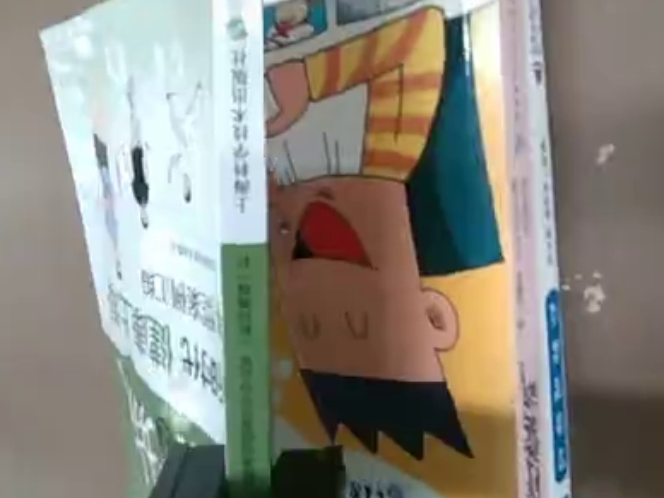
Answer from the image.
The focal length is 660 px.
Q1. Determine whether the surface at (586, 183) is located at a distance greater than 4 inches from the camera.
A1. Yes

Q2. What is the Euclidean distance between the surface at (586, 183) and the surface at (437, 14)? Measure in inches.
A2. I'd say 2.3 inches.

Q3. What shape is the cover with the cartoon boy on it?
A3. The cover is rectangular.

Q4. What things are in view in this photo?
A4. Books, dark gripper tips, a brown surface

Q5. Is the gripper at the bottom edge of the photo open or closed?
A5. The gripper is nearly closed, with its tips around a book's spine.

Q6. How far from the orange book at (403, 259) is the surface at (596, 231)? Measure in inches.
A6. Roughly 2.1 inches in a straight line.

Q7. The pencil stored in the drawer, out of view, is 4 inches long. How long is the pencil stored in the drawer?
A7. The pencil is 4 inches long.

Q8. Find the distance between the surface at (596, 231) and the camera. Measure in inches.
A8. Close to 7.1 inches.

